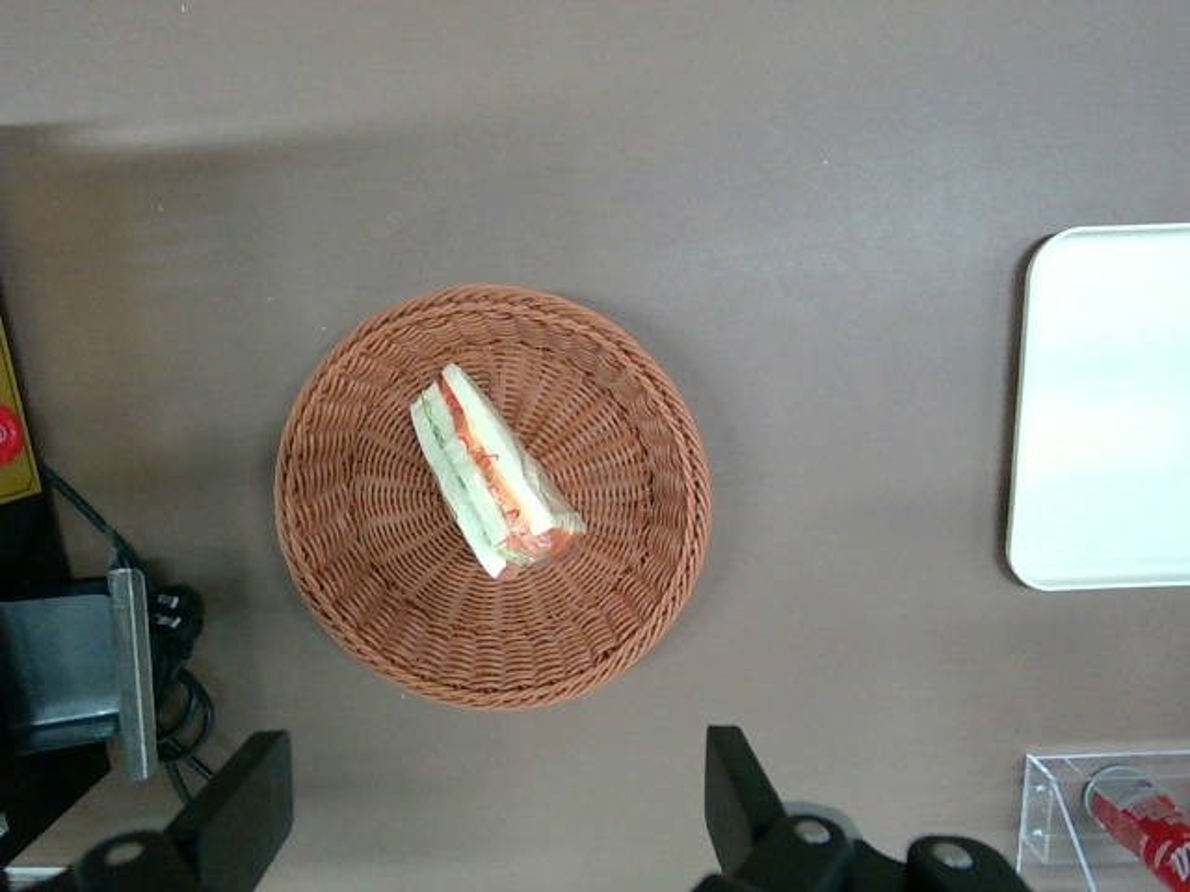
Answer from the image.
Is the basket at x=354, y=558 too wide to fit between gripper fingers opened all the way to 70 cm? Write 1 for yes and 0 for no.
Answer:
0
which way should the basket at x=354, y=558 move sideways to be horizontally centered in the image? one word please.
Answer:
Right.
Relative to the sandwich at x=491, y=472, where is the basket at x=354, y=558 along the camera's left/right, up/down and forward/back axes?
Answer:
Left: 11.4 cm; down: 6.4 cm; forward: 9.0 cm.
